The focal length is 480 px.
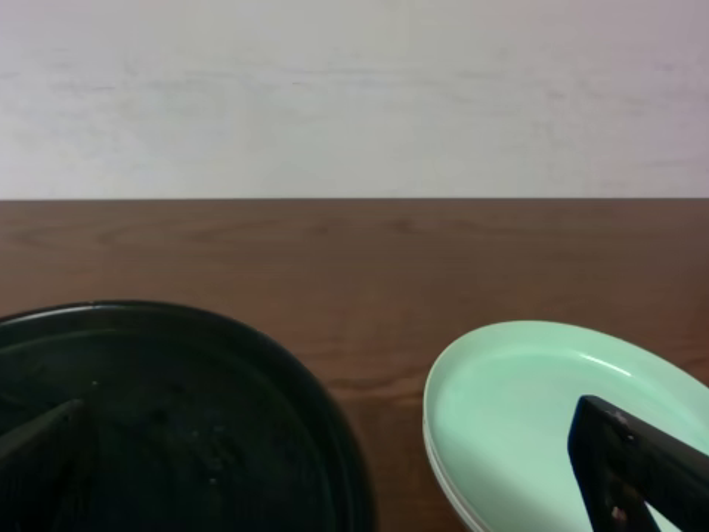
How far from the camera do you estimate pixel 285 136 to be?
22.09 inches

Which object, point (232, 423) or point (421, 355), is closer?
point (232, 423)

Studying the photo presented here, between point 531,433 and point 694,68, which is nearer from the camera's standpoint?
point 531,433

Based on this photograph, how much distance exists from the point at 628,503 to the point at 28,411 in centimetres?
33.6

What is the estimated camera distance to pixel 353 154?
57.7cm

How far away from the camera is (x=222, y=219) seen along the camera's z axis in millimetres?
545

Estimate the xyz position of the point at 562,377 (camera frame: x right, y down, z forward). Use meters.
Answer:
(0.132, 0.071, 0.314)

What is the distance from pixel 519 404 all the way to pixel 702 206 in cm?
48.0

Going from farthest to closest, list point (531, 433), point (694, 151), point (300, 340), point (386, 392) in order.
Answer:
point (694, 151) → point (300, 340) → point (386, 392) → point (531, 433)

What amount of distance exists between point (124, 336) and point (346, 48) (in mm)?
371

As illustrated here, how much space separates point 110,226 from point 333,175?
26.6 centimetres

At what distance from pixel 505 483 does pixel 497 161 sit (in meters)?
0.420

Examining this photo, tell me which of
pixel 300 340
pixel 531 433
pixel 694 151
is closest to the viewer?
pixel 531 433

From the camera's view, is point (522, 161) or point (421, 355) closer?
point (421, 355)

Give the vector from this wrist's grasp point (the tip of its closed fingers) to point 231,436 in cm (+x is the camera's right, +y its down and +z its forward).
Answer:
(-6.8, 6.8, 18.9)

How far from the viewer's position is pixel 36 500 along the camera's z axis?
2.99 inches

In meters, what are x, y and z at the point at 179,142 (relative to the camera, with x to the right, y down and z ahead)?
(-0.209, -0.147, 0.558)

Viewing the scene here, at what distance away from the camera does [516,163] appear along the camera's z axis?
594mm

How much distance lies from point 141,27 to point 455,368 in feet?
1.545

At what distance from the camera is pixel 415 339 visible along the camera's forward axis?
0.377 m

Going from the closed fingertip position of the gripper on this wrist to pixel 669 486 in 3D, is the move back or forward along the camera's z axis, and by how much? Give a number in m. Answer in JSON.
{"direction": "back", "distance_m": 0.023}

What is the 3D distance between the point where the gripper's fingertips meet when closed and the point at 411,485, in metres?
0.198

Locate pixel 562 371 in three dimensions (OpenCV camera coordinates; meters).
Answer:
(0.133, 0.068, 0.317)

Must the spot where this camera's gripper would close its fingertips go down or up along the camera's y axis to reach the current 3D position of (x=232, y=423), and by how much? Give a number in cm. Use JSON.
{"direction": "down", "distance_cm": 6.3}

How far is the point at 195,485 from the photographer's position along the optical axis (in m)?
0.256

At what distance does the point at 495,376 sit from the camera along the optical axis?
31.4cm

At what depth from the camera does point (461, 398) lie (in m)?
0.296
